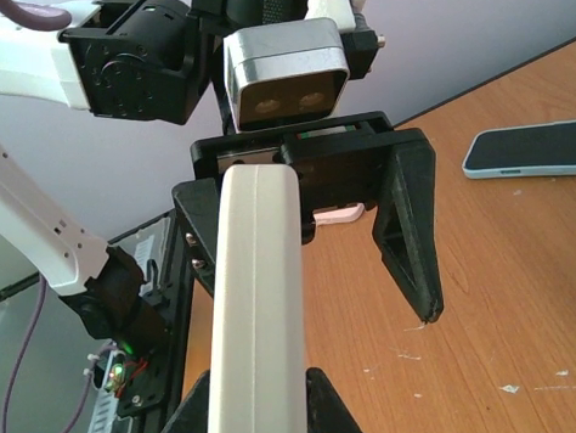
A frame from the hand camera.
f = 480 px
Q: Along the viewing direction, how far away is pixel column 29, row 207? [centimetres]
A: Around 45.7 centimetres
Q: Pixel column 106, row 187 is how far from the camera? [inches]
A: Around 32.4 inches
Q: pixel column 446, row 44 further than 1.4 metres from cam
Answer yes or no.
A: No
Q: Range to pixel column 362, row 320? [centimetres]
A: Around 49.0 centimetres
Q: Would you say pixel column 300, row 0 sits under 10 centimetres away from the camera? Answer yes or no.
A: No
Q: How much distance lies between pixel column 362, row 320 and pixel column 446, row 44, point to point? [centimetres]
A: Around 45.7 centimetres
